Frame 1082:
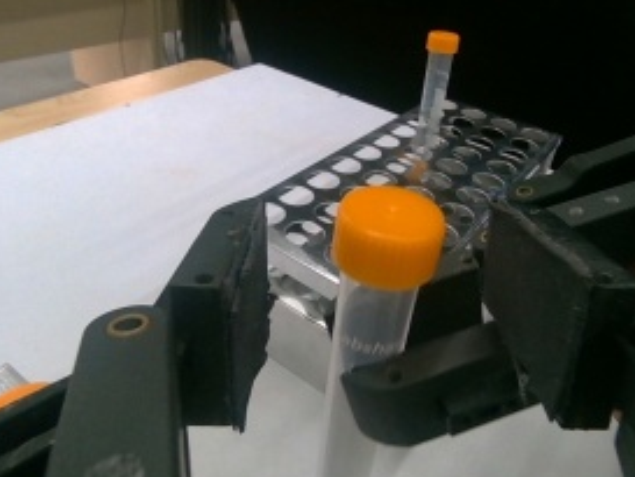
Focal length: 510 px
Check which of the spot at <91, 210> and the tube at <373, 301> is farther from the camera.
The spot at <91, 210>.
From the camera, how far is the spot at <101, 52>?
2.05 m.
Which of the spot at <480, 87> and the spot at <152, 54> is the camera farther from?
The spot at <152, 54>.
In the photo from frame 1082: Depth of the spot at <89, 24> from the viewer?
1.59 m.
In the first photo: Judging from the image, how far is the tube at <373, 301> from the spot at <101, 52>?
2.28 m.
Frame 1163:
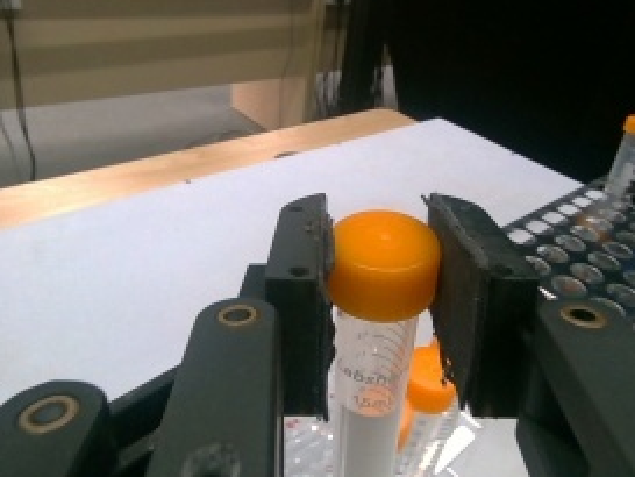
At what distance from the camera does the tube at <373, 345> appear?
0.10 m.
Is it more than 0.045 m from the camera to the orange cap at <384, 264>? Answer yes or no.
Yes.
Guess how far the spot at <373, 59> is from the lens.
1.64 m.
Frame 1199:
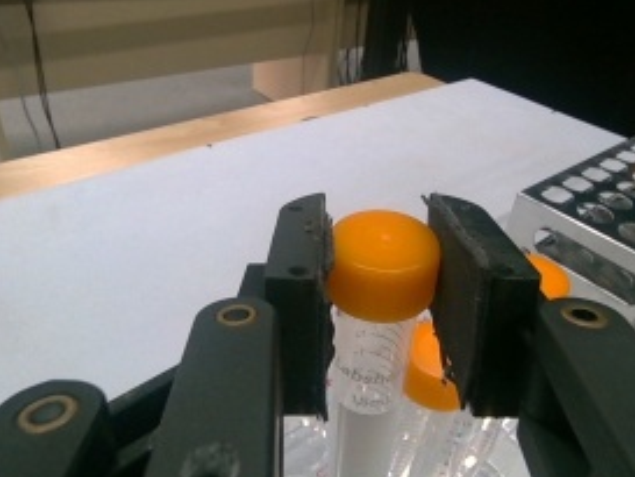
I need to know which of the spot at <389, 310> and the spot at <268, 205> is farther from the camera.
The spot at <268, 205>.
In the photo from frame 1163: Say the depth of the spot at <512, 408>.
0.07 m.
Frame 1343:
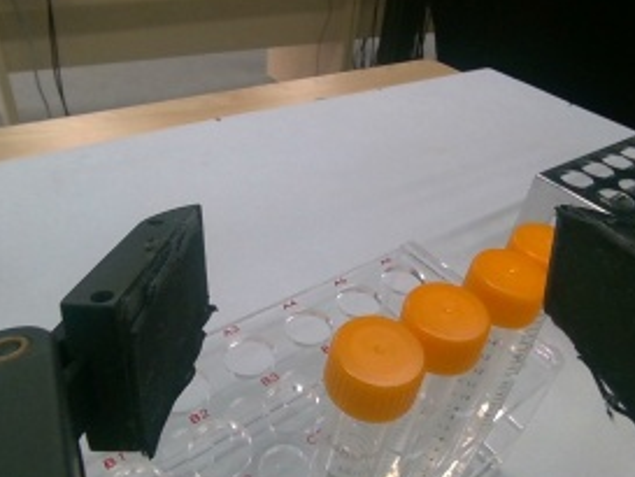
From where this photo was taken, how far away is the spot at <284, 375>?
0.16 m.
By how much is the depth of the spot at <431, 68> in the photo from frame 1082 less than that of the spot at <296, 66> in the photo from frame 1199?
1.70 m.
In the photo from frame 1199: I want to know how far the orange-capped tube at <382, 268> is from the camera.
0.08 m.
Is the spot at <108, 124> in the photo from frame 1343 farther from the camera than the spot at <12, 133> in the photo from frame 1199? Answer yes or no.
No.
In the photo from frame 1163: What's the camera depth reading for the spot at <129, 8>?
1.47 m.
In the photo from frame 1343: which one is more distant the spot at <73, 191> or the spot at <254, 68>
The spot at <254, 68>.
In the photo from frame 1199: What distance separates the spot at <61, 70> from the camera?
1.43 m.
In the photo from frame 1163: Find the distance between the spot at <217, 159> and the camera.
0.59 m.
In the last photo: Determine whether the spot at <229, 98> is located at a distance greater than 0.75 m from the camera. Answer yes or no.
No.
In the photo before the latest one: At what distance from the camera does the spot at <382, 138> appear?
0.51 m.
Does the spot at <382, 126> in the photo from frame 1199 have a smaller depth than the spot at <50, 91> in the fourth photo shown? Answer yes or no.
Yes.
